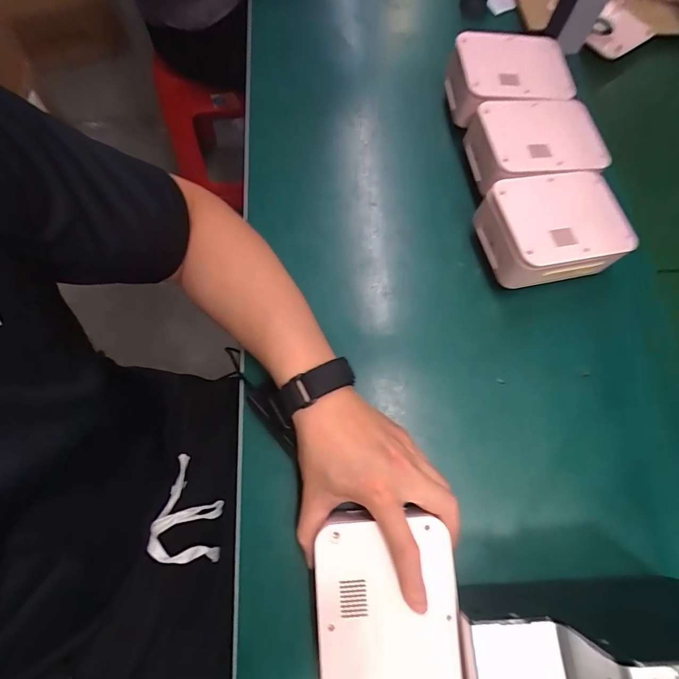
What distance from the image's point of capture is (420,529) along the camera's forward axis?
0.29 metres

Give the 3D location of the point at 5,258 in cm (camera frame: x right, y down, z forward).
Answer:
(-18.6, -4.5, 21.6)

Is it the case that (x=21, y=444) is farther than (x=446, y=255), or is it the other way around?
(x=446, y=255)

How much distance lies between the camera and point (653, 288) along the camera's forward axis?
42.6 centimetres

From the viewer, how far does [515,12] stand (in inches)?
20.28

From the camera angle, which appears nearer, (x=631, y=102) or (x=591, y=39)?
(x=591, y=39)

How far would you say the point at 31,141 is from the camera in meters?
0.23

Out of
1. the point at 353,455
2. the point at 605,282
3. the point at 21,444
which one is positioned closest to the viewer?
the point at 21,444

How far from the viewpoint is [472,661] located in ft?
0.87

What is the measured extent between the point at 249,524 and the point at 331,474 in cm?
13.4

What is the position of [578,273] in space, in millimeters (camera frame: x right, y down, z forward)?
(240, -66, 389)

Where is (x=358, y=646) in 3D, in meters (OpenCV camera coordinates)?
(0.014, 0.214, 0.269)

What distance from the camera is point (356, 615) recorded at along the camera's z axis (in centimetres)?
27.2

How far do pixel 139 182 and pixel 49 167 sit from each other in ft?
0.23

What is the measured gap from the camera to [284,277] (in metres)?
0.36

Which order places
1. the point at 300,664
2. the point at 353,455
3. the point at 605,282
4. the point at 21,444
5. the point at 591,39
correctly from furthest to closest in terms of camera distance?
the point at 591,39 > the point at 605,282 > the point at 300,664 > the point at 353,455 > the point at 21,444

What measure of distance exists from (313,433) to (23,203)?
0.23 metres

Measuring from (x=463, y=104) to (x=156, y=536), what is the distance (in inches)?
22.56

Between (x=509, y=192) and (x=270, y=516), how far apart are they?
0.38m

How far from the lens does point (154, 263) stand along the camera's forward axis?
1.059 ft

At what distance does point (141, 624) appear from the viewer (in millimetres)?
397

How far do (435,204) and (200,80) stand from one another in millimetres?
727

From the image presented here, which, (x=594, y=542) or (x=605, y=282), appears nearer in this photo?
(x=594, y=542)
